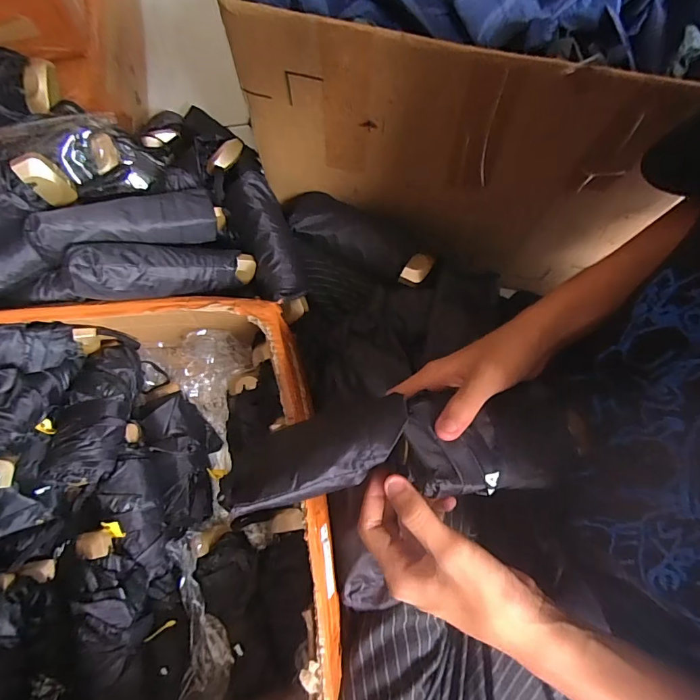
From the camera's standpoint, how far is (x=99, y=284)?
0.381m

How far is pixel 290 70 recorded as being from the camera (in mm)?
365

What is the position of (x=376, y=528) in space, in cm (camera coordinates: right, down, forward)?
(1.9, 12.5, 30.1)

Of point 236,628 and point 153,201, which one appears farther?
point 236,628

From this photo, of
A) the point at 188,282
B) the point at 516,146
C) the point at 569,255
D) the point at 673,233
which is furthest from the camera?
the point at 569,255

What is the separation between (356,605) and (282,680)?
0.127 metres

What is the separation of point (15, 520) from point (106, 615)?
0.131 metres

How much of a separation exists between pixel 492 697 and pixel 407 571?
0.213m

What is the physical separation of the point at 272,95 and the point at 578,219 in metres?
0.332

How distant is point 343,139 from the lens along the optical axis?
42.1cm

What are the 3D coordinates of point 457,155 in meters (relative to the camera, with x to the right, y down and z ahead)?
(0.102, -0.184, 0.405)

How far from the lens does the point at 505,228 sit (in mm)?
484

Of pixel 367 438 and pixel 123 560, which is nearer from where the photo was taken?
pixel 367 438

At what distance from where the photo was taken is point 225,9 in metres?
0.331

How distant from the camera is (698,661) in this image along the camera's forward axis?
266mm

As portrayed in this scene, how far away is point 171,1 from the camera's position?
2.538ft

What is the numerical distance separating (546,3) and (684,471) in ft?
1.488

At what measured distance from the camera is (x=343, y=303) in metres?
0.497

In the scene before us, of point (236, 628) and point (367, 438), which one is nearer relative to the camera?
point (367, 438)

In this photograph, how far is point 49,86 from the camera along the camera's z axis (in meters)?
0.431

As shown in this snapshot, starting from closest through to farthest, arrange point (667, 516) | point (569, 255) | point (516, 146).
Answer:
point (667, 516)
point (516, 146)
point (569, 255)

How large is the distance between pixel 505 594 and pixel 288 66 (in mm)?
420

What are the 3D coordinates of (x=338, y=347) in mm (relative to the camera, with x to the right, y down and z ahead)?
(-12, -3, 473)
